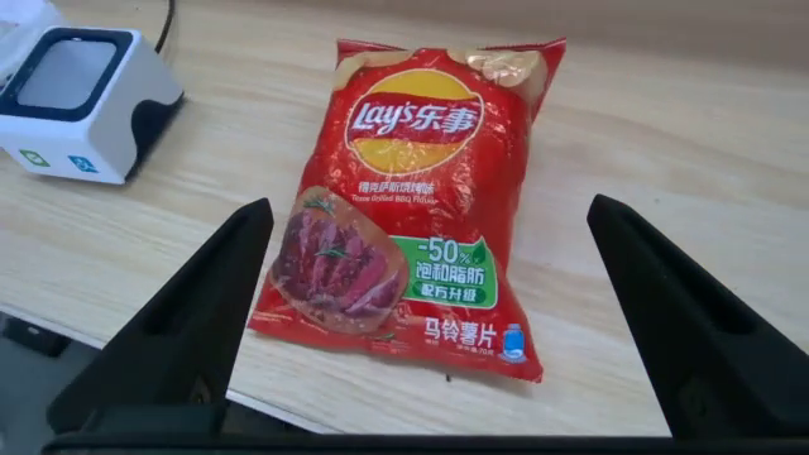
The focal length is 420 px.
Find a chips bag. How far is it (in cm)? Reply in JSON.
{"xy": [417, 201], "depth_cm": 23.6}
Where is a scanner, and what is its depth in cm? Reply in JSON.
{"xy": [77, 87], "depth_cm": 32.9}
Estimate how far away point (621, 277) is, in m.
0.10
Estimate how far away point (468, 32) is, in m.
0.41
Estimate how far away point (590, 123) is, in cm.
34.7
